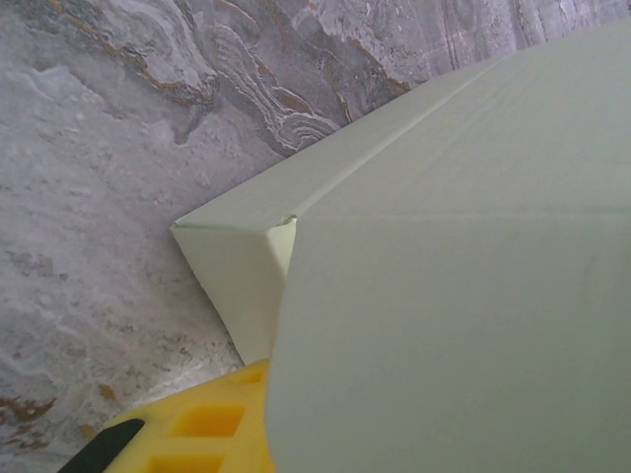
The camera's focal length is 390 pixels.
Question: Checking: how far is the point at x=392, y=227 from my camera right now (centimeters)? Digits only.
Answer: 6.3

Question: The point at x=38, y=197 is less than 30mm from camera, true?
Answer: no

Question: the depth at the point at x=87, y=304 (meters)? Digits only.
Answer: 0.085

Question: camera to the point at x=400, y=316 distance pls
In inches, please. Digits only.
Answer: 2.2

